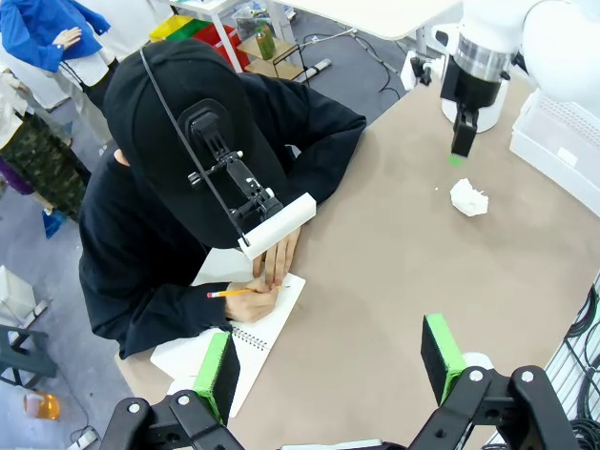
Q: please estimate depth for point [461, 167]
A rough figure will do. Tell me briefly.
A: The estimated depth of point [461, 167] from the camera is 0.7 m.
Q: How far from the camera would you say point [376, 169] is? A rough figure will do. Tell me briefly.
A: The camera sees point [376, 169] at a depth of 0.7 m.
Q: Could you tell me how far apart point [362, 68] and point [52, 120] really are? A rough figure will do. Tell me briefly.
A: The real-world distance between point [362, 68] and point [52, 120] is approximately 2.5 m.
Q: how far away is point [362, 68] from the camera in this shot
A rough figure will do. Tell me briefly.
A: From the lens, point [362, 68] is about 2.2 m away.
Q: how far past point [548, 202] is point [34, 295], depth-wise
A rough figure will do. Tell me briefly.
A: Point [34, 295] sits deeper in the scene than point [548, 202], by 1.3 m.
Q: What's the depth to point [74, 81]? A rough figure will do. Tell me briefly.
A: The estimated depth of point [74, 81] from the camera is 1.3 m.
